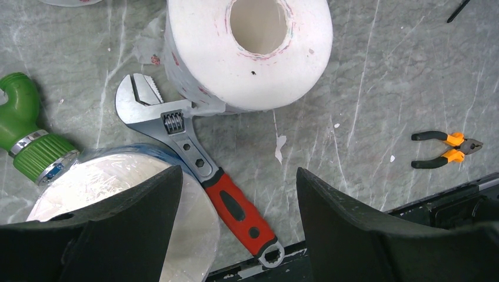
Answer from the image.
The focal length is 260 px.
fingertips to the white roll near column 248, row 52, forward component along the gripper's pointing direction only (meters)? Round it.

around 0.06 meters

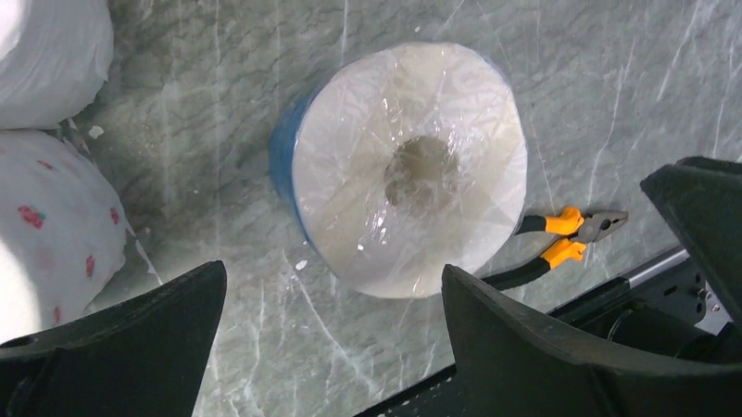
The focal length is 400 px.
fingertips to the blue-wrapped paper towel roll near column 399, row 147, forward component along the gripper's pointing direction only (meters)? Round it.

around 0.05 meters

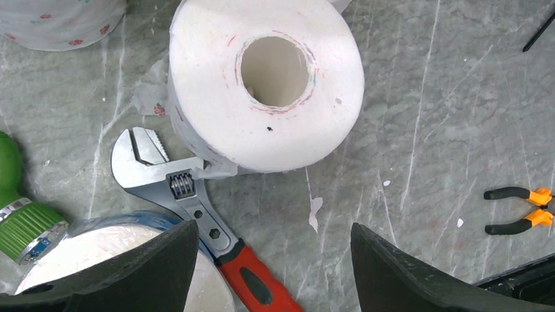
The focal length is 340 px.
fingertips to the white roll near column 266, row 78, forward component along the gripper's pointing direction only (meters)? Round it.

around 0.09 meters

